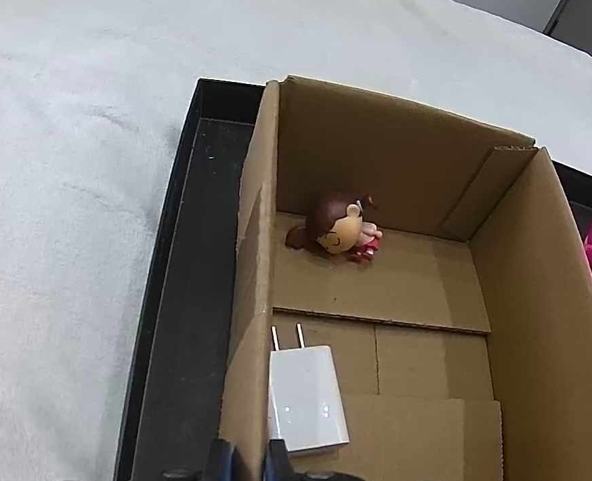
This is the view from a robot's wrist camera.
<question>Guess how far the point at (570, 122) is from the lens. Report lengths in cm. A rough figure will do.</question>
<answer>48 cm</answer>
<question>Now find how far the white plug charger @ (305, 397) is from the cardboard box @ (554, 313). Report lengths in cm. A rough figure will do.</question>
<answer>12 cm</answer>
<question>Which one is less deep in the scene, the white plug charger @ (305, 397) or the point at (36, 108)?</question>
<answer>the white plug charger @ (305, 397)</answer>
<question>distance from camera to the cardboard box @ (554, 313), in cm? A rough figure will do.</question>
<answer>22 cm</answer>
